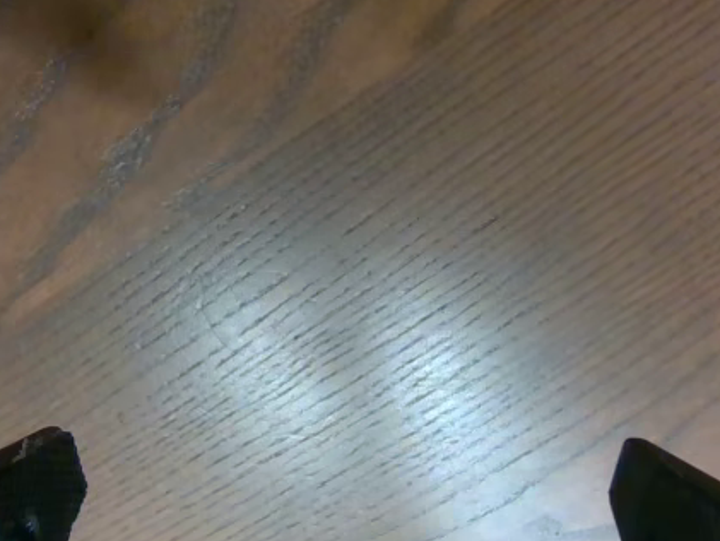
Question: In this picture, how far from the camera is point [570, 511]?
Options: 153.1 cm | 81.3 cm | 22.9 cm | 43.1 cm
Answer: 22.9 cm

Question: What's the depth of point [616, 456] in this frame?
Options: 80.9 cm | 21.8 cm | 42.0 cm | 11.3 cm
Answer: 21.8 cm

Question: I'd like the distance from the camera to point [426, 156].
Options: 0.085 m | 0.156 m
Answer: 0.156 m

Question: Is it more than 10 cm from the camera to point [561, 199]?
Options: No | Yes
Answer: Yes

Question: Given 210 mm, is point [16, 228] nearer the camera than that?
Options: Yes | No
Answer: Yes

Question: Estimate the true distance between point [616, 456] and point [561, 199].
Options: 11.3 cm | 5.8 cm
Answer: 11.3 cm

